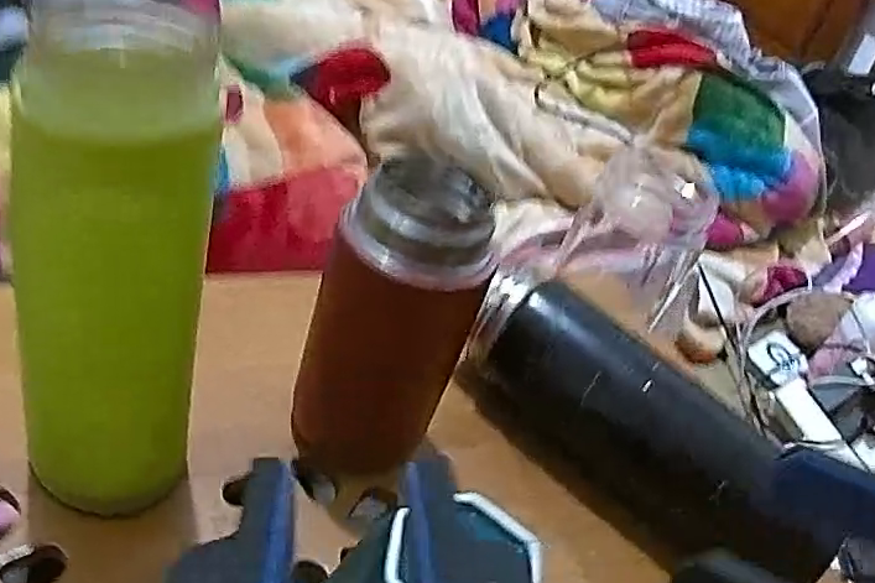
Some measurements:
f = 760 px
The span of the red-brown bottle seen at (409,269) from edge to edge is 0.057 m.
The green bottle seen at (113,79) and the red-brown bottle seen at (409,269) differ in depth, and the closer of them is the green bottle.
